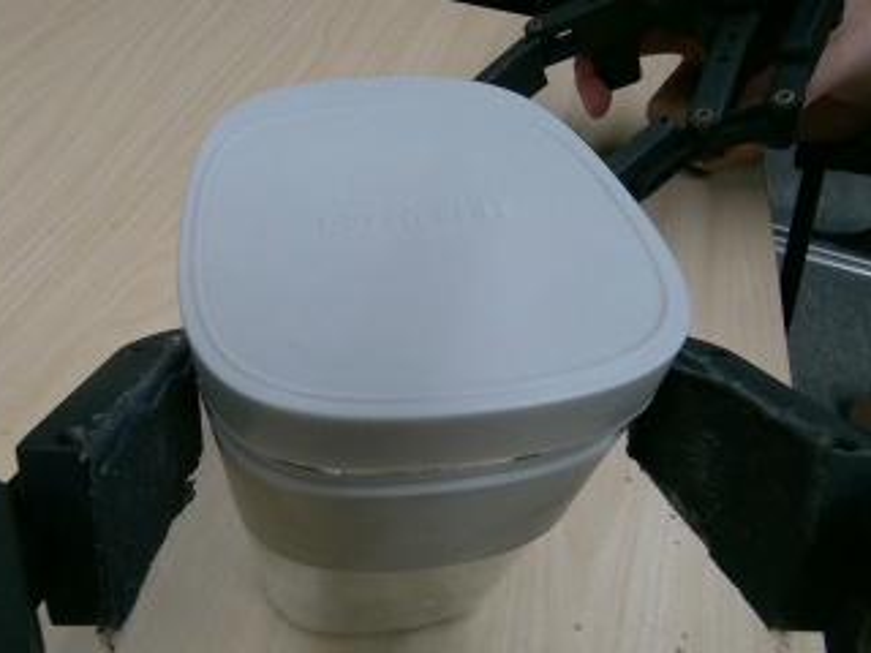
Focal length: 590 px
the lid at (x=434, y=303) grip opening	0.06 metres
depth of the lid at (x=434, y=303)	0.07 metres
